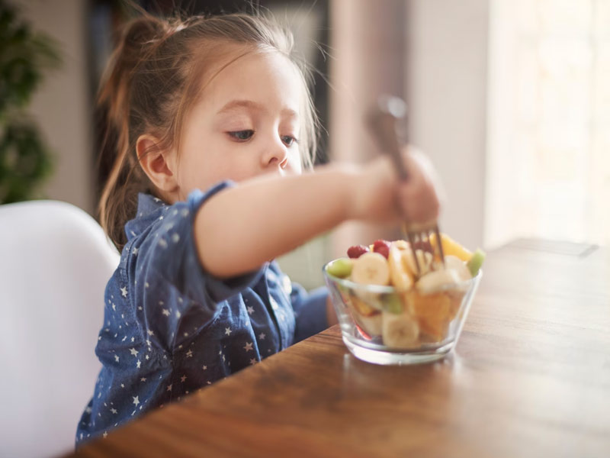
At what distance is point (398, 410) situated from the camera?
44cm

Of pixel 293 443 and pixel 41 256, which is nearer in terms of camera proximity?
pixel 293 443

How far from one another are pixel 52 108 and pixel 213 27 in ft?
12.8

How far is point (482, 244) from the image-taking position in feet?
8.20

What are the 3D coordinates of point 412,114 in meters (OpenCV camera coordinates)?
(0.50, -0.53, 2.62)

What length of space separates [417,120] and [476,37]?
16.9 inches

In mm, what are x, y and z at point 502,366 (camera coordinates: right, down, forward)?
(188, 131, 538)

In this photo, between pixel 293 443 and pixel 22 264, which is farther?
pixel 22 264

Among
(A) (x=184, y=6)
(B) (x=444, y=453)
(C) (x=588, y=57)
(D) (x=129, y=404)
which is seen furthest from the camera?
(A) (x=184, y=6)

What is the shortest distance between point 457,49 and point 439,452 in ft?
7.56

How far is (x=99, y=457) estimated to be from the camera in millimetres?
382

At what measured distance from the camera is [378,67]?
2699 mm

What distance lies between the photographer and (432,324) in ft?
1.76

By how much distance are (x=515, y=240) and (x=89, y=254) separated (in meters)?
0.87

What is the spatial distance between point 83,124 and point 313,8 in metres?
2.25

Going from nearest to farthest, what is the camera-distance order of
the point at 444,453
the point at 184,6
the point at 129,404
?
the point at 444,453, the point at 129,404, the point at 184,6

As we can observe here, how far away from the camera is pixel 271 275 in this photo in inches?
39.9

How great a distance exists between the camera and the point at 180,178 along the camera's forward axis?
880mm

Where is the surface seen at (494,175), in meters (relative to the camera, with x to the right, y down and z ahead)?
(0.82, -0.23, 2.45)

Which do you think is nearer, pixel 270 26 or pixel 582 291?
pixel 582 291

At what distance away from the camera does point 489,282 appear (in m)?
0.88

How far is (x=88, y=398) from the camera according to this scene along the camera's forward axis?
0.99m

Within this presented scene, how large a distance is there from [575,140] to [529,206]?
0.34 m
